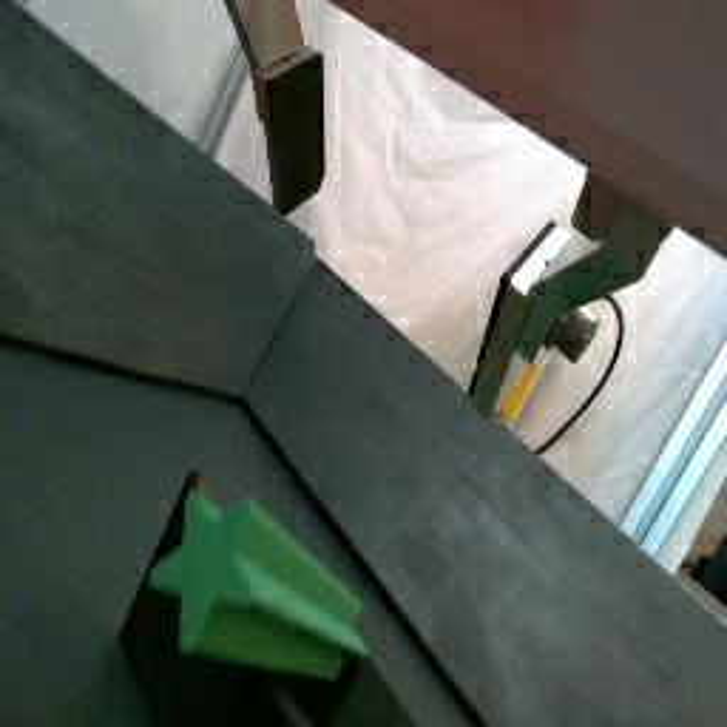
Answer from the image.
Quick one: depth of the surface at column 166, row 367? Roughly is fine. Spell it out.
forty-three centimetres
In terms of distance from the camera, by what margin does the surface at column 725, row 526 exceed the surface at column 302, row 526? Roughly is fine. Spell it out.
two hundred fifty-two centimetres
How far is the surface at column 188, row 674 from me, looking through this camera? Roughly is fine. Spell it out.
nineteen centimetres
Determine whether the surface at column 268, row 336 is positioned farther from the camera than the surface at column 379, row 487. Yes or no?
yes
